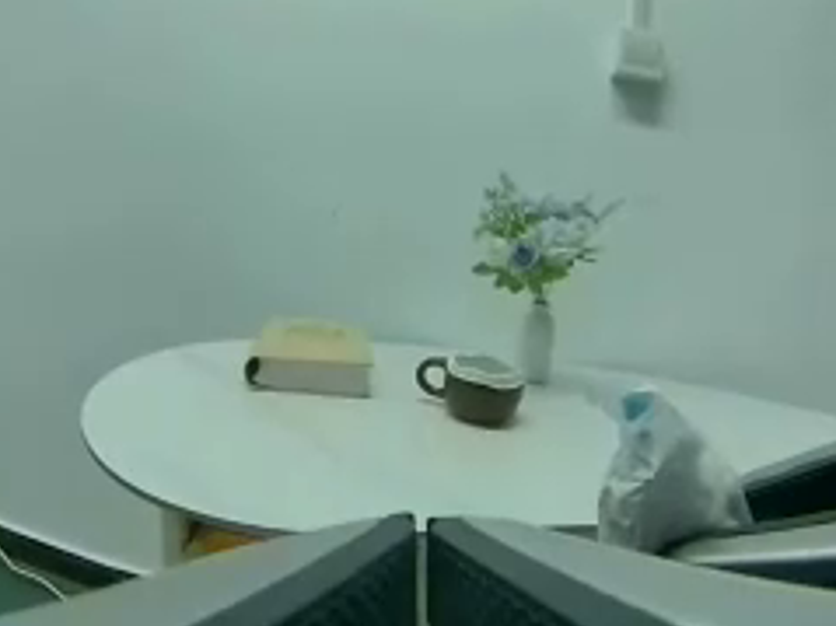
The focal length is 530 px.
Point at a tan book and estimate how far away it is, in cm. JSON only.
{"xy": [313, 358], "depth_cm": 65.3}
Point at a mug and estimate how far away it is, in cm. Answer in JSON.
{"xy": [477, 386], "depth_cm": 61.5}
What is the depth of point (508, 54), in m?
0.92
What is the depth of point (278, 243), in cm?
96.2
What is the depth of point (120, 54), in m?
0.94
